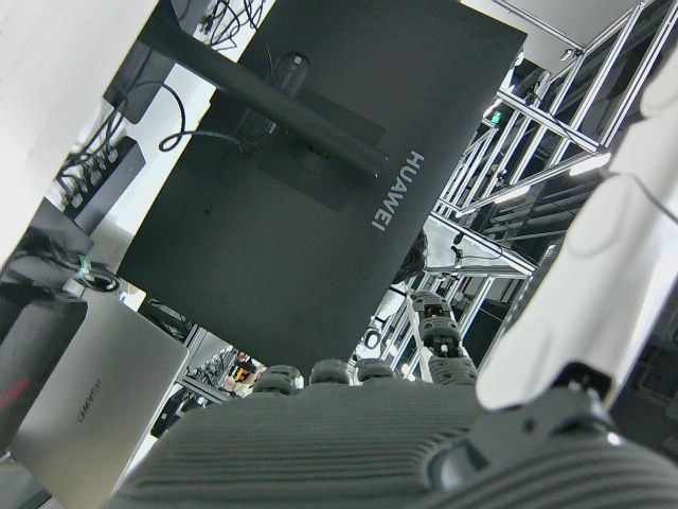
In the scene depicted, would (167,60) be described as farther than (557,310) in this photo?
Yes

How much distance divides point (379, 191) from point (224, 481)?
1.731 feet

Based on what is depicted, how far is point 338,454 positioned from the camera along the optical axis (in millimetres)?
106

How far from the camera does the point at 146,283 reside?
2.025 feet

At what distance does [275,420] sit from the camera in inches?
4.66

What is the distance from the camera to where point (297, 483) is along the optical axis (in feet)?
0.324

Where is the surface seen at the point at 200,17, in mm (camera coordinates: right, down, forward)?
(-183, -314, 641)

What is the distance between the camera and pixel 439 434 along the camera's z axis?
4.44 inches

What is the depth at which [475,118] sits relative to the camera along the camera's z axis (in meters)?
0.617

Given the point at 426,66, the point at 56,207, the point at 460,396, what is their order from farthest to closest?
the point at 426,66 → the point at 56,207 → the point at 460,396

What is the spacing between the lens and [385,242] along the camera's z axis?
602 millimetres

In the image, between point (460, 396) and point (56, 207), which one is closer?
point (460, 396)

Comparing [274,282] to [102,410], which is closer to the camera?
[274,282]

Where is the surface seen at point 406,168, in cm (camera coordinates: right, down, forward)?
(8.1, -11.1, 60.9)

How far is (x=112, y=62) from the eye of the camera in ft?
1.467

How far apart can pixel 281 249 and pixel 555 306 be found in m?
0.514

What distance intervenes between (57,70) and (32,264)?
0.837 feet

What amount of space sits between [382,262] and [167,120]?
1.367 ft

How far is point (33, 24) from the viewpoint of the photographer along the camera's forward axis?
338mm

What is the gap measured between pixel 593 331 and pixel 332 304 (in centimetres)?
50.5

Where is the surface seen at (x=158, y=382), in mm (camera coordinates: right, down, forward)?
(-270, 184, 728)

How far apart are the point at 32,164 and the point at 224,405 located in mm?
390

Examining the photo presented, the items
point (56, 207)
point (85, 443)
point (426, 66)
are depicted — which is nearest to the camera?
point (56, 207)
